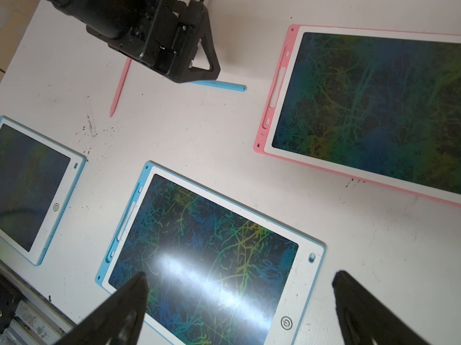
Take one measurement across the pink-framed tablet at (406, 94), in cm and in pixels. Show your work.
Real span ~ 19.3 cm
Edges: (383, 185), (422, 33)
Span in pixels = sqrt((422 - 383)**2 + (185 - 33)**2) = 157 px
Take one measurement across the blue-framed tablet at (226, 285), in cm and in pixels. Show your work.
Real span ~ 28.5 cm
Edges: (115, 231), (300, 321)
Span in pixels = sqrt((300 - 115)**2 + (321 - 231)**2) = 206 px
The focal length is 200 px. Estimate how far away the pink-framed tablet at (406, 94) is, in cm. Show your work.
Distance = focal length * real span / span in pixels = 200 * 19.3 / 157 = 24.6 cm
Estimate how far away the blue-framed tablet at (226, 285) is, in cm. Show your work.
Distance = focal length * real span / span in pixels = 200 * 28.5 / 206 = 27.7 cm
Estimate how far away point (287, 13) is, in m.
0.306
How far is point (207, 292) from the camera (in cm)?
26.0
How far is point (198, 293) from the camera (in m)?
0.262
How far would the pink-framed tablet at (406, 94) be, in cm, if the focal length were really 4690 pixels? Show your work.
Distance = focal length * real span / span in pixels = 4690 * 19.3 / 157 = 576.5 cm
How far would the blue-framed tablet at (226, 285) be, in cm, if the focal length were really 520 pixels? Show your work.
Distance = focal length * real span / span in pixels = 520 * 28.5 / 206 = 71.9 cm
